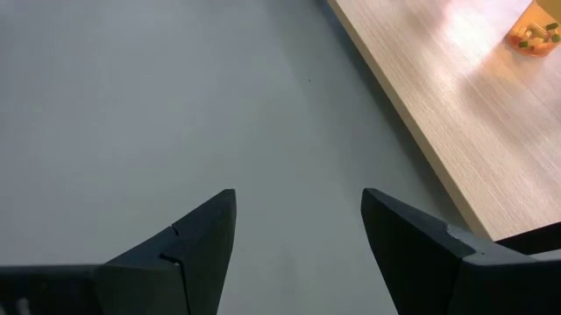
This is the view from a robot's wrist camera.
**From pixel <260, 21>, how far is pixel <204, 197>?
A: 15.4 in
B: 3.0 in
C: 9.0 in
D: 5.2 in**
C: 9.0 in

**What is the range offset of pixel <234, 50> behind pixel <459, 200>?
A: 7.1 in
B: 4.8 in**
B: 4.8 in

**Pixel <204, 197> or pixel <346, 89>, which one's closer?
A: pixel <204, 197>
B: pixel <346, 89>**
A: pixel <204, 197>

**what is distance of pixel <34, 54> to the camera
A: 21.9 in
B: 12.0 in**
B: 12.0 in

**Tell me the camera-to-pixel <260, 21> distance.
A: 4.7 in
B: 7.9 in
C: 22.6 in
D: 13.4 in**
D: 13.4 in

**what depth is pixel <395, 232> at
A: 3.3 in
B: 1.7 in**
A: 3.3 in

